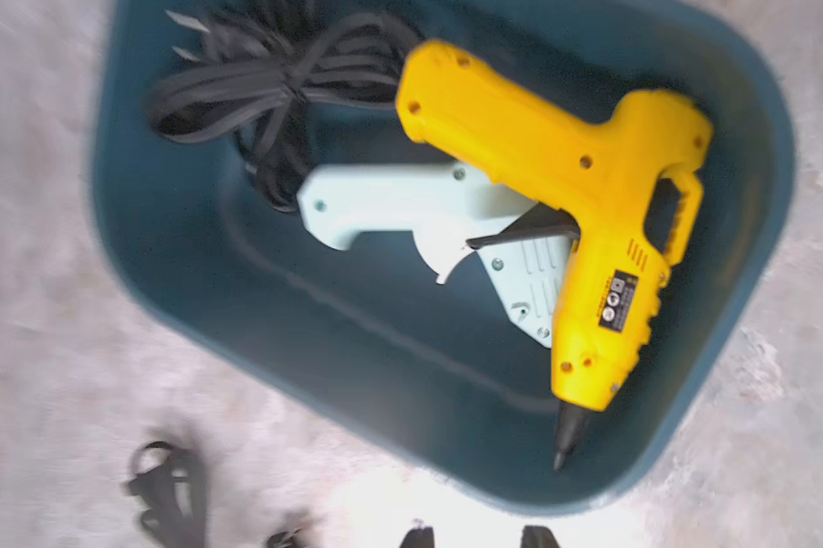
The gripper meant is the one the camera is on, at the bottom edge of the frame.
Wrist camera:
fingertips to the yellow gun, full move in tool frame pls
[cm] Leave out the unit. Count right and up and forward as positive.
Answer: 3.7, 5.5, 9.7
